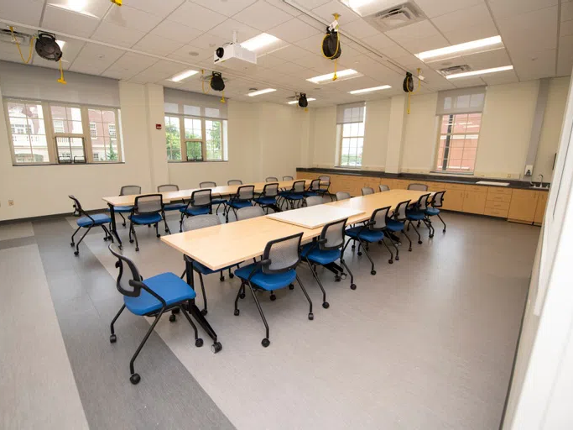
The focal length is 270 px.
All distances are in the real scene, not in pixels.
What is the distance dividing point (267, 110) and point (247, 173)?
2365 mm

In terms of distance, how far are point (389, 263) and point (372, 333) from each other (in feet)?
6.03

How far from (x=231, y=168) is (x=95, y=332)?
301 inches

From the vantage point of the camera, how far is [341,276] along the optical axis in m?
3.62

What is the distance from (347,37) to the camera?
4096 millimetres

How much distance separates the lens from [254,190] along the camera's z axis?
625cm

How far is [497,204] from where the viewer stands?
6.80 meters

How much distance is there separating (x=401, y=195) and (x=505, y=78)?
3.86 m

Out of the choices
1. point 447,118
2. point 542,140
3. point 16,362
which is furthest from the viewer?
point 447,118

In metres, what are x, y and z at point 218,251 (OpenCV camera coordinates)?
(-0.59, 0.31, 2.31)

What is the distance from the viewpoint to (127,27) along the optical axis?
12.6ft

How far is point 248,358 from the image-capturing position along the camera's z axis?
212 cm

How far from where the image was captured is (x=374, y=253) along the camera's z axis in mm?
4527

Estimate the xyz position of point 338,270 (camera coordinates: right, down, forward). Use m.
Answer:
(0.71, 0.76, 3.69)

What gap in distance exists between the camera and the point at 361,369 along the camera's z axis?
2.03 meters

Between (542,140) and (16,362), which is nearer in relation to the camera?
(16,362)

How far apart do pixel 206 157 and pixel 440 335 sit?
823cm

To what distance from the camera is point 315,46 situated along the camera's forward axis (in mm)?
4472

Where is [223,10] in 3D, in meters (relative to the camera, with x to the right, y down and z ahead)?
(-0.80, -2.59, 3.38)

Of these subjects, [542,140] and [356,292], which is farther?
[542,140]

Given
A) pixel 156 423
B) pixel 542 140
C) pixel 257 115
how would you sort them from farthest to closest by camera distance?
1. pixel 257 115
2. pixel 542 140
3. pixel 156 423

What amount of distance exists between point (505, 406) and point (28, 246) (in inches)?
251
